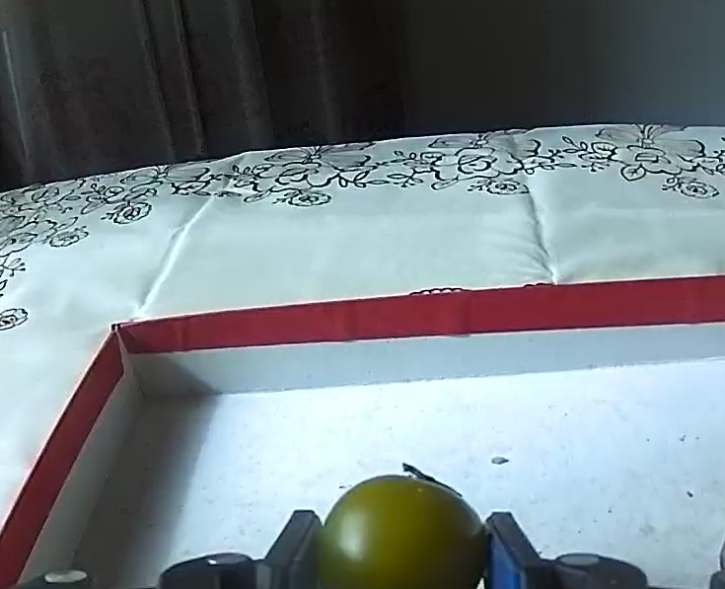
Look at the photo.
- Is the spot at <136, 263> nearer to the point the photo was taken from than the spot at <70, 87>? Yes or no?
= Yes.
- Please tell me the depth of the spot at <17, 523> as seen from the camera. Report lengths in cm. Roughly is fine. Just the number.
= 19
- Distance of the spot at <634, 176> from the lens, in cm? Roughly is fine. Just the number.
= 43
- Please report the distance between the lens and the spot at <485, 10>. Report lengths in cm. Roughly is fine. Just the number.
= 109
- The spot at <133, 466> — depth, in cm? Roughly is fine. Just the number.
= 25
